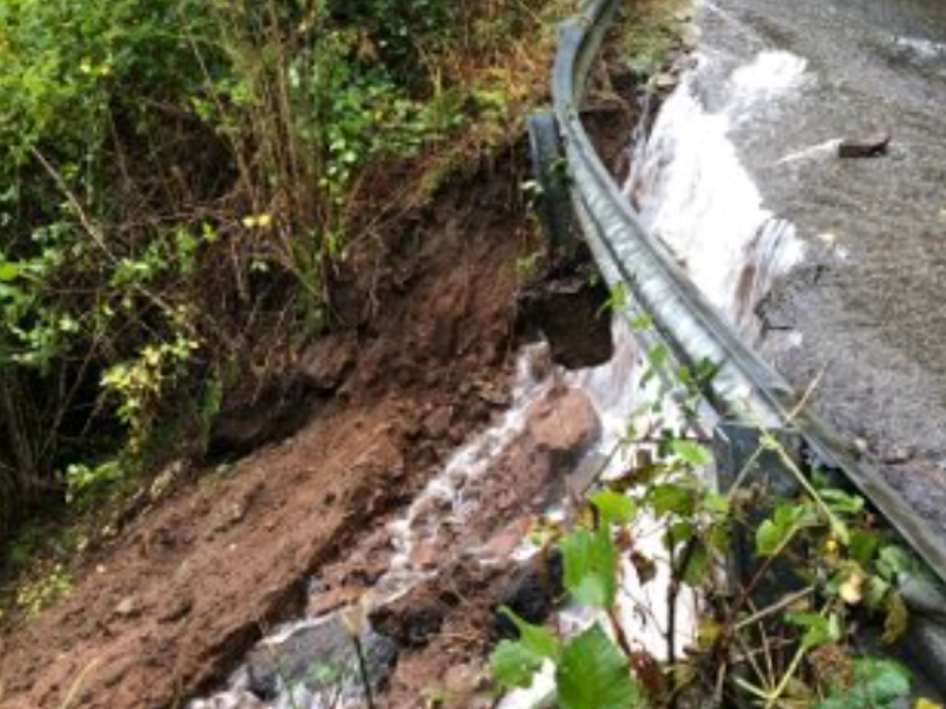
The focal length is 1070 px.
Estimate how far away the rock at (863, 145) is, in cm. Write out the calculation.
Edge pixels: (836, 151), (890, 144)
Physical size: about 31.2 cm
Size in the image = sqrt((890 - 836)^2 + (151 - 144)^2) = 54 px
Depth = focal length * physical size / size in the image = 1070 * 31.2 / 54 = 618.2 cm
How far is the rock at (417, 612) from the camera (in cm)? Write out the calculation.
Edge pixels: (395, 645), (448, 593)
Physical size: about 32.0 cm
Size in the image = sqrt((448 - 395)^2 + (645 - 593)^2) = 74 px
Depth = focal length * physical size / size in the image = 1070 * 32.0 / 74 = 462.7 cm
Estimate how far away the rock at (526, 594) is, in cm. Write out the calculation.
Edge pixels: (558, 552), (497, 637)
Physical size: about 43.3 cm
Size in the image = sqrt((558 - 497)^2 + (637 - 552)^2) = 105 px
Depth = focal length * physical size / size in the image = 1070 * 43.3 / 105 = 441.2 cm
